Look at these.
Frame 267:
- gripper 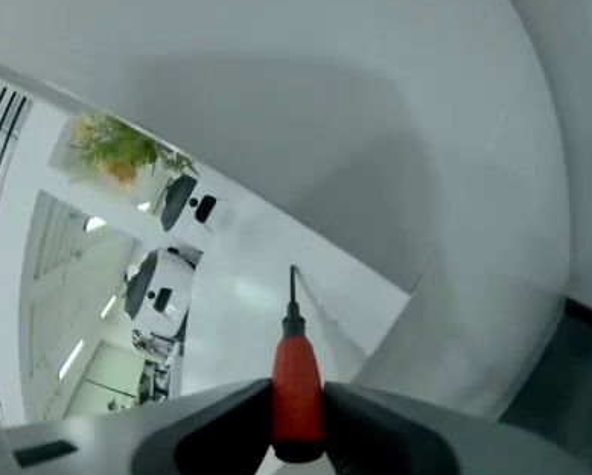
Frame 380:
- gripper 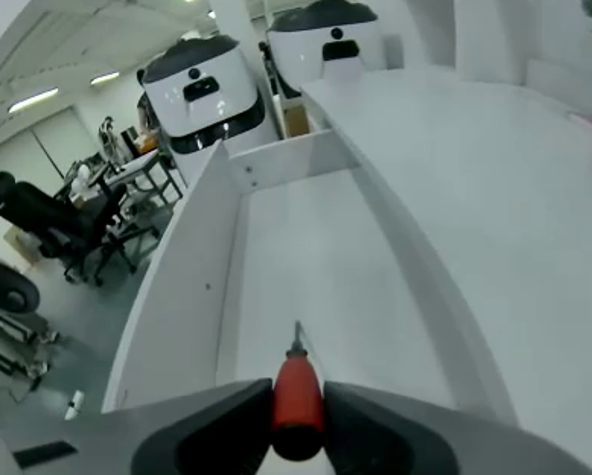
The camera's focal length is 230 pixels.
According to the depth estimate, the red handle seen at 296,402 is 8.4 centimetres from the camera.
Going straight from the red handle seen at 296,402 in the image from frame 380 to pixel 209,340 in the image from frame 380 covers 17.0 centimetres.
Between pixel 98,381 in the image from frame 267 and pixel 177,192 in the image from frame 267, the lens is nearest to pixel 177,192 in the image from frame 267.
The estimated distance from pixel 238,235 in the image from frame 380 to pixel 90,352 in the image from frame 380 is 161.8 centimetres.
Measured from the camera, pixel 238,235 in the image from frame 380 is 37.7 centimetres away.
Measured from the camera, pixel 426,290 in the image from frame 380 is 22.3 centimetres away.
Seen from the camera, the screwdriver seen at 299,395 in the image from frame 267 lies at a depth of 8.7 centimetres.
